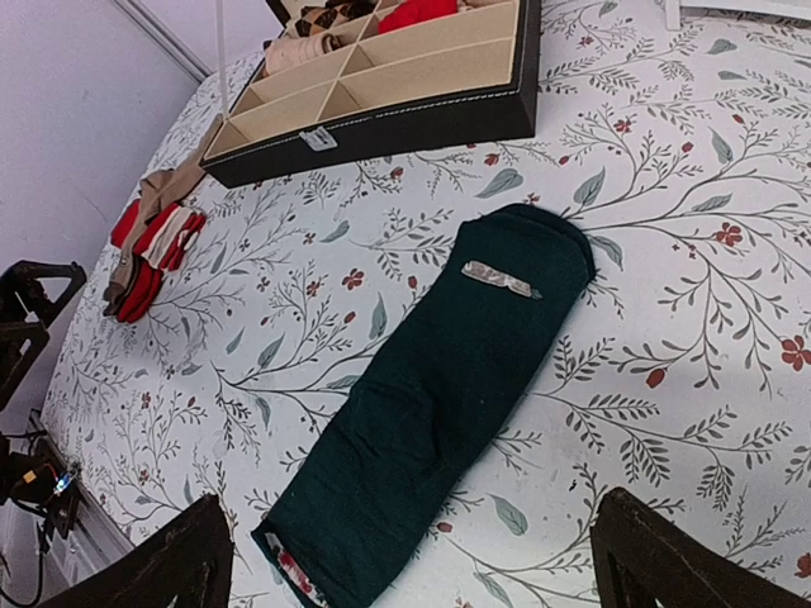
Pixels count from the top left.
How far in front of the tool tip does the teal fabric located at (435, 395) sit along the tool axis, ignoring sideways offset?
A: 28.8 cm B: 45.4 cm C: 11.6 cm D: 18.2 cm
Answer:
C
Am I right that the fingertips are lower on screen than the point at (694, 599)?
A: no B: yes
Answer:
A
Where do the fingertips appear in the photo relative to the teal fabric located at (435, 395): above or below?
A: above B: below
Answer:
B
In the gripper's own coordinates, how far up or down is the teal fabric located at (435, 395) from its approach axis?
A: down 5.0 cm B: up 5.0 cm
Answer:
A
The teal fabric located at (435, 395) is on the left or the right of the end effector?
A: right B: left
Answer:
A
